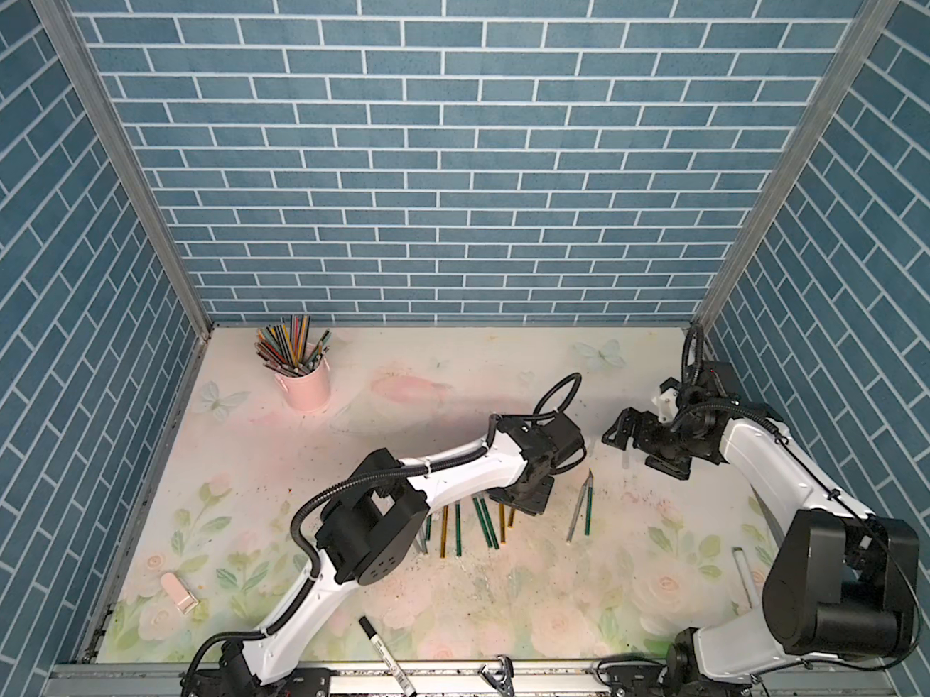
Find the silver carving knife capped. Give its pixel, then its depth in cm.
(572, 528), 91.9 cm
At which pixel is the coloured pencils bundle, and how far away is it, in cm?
(283, 345), 100.0 cm
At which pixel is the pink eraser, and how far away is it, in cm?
(182, 598), 81.5 cm
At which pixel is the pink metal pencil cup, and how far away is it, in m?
(310, 392), 1.024 m
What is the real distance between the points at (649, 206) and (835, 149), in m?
0.297
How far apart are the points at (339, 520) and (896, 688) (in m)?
0.852
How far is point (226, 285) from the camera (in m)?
1.185
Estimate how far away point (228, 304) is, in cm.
122.9
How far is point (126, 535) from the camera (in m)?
0.957
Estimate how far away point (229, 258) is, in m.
1.124
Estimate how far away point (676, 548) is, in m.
0.902
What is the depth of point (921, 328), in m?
0.713
